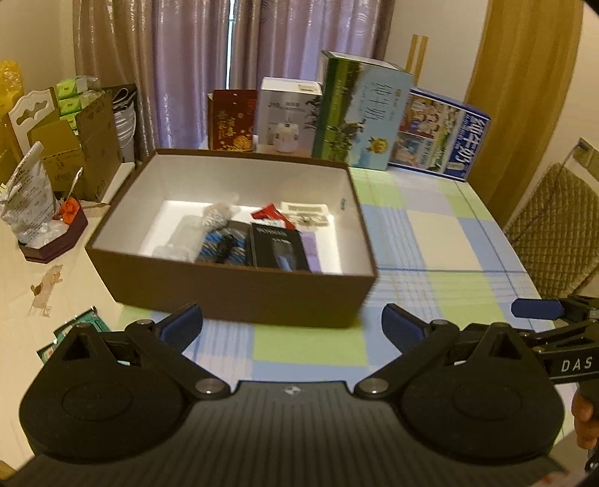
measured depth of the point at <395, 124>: 61.2 centimetres
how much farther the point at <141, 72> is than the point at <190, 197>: 67.0 centimetres
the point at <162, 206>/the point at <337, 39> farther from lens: The point at <337, 39>
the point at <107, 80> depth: 125.4 centimetres
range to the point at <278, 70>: 130.8 centimetres
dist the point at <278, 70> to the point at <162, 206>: 117.5 centimetres
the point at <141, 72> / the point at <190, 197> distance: 125.1 centimetres
